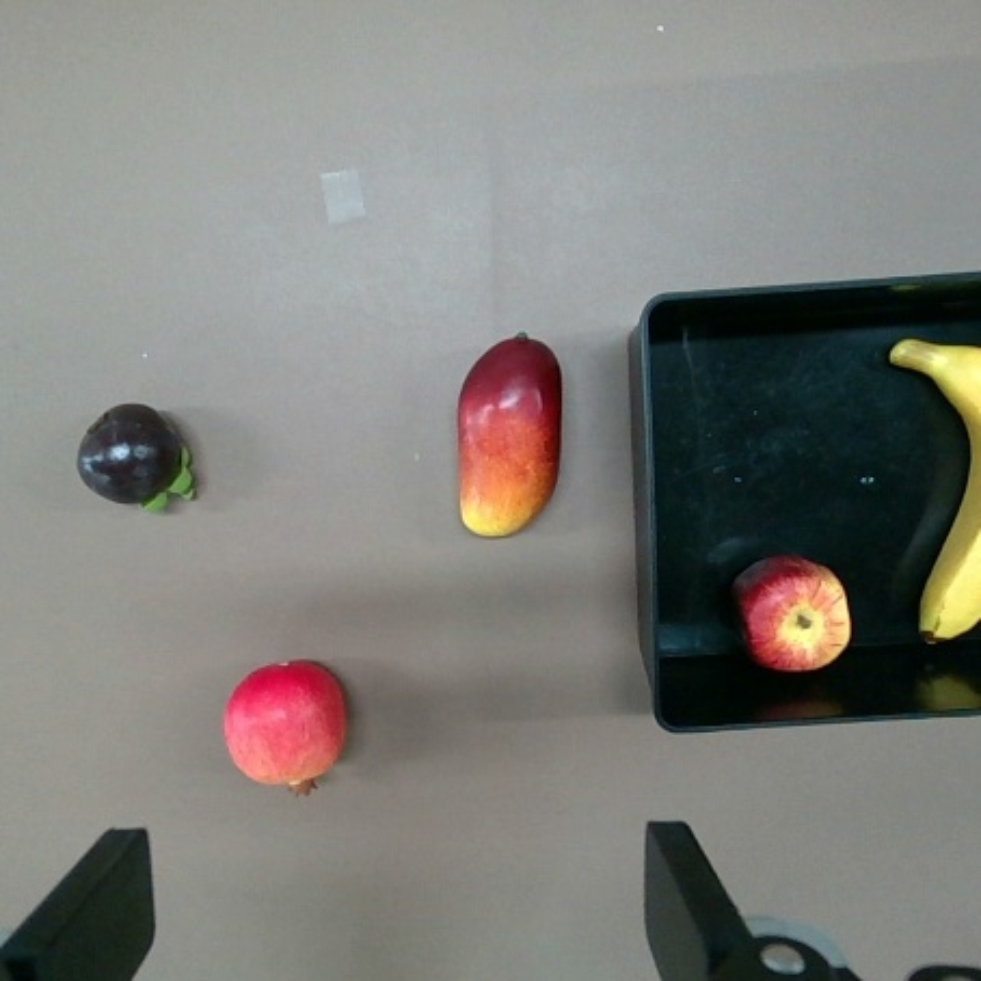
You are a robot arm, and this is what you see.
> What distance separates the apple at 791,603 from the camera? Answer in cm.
approx. 49.7 centimetres
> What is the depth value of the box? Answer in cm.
approx. 53.6 centimetres
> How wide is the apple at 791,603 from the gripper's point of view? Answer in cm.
approx. 6.2 centimetres
